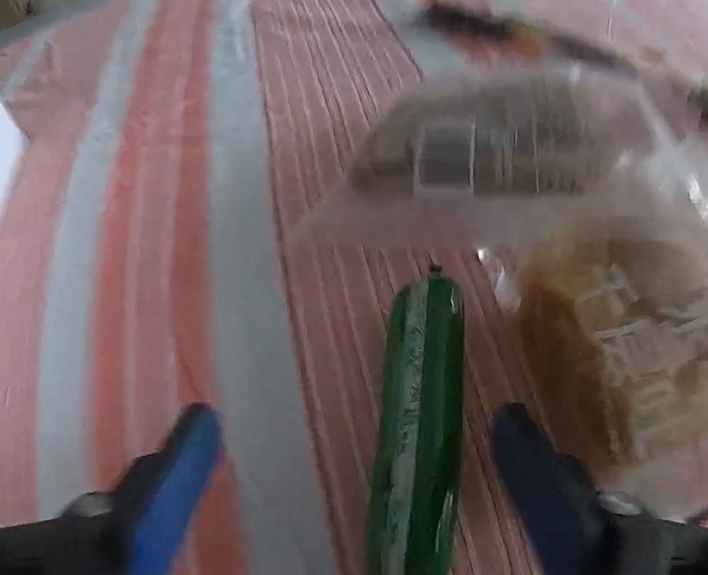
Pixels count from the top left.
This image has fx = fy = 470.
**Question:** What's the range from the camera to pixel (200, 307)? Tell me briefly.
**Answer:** By my estimate, pixel (200, 307) is 168 mm from the camera.

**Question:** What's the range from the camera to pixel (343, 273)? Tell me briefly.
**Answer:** By my estimate, pixel (343, 273) is 173 mm from the camera.

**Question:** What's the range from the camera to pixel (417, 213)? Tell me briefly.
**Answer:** By my estimate, pixel (417, 213) is 148 mm from the camera.

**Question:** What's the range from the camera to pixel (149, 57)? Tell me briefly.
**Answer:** By my estimate, pixel (149, 57) is 270 mm from the camera.

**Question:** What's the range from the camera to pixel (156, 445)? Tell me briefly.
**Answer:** By my estimate, pixel (156, 445) is 142 mm from the camera.

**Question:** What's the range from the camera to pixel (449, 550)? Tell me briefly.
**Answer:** By my estimate, pixel (449, 550) is 107 mm from the camera.

